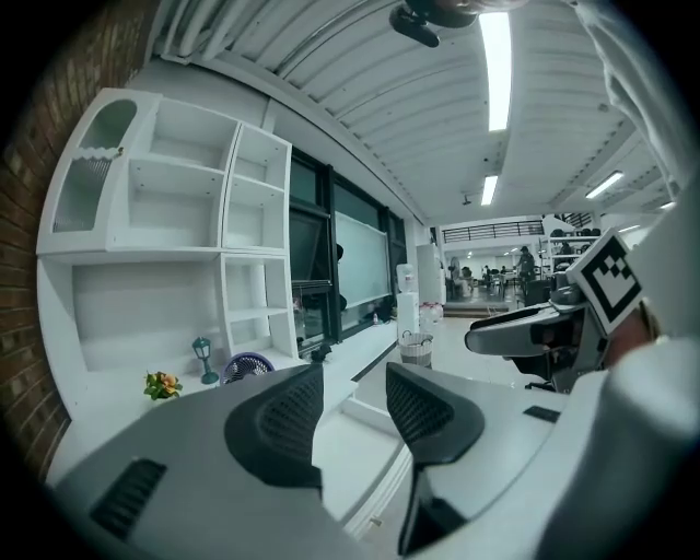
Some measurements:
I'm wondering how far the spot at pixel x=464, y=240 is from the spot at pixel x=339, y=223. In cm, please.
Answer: About 399.7 centimeters apart.
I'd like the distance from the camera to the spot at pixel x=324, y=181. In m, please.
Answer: 1.857 meters from the camera.
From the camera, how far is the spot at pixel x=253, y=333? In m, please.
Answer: 0.867 meters.
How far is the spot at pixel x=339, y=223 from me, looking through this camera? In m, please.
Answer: The spot at pixel x=339, y=223 sits about 2.091 meters away.
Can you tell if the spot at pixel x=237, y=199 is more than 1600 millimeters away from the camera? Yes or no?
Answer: No.
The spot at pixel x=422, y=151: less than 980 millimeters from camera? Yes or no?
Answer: No.
